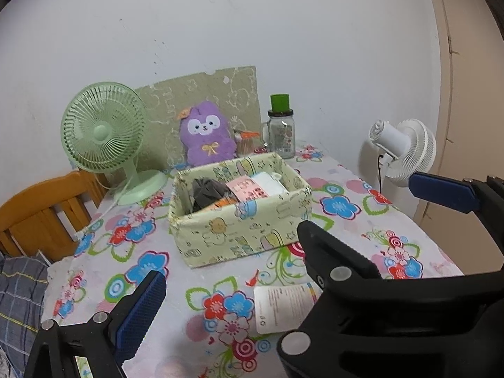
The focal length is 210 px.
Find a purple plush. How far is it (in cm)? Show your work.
Location: (206, 137)
Edges: (180, 140), (230, 126)
Apparent span = √((230 − 180)² + (140 − 126)²) = 52 px
True span ≈ 14.6 cm
Distance = focal length × true span ÷ apparent span = 210 × 14.6 ÷ 52 = 59.0 cm
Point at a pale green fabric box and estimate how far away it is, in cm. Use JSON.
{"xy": [242, 234], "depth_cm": 28.9}
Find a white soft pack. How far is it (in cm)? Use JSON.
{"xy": [284, 307], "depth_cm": 24.3}
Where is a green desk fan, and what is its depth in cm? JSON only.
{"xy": [106, 137], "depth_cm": 36.6}
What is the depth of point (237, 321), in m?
0.241
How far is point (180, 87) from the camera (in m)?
0.541
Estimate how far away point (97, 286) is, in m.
0.295
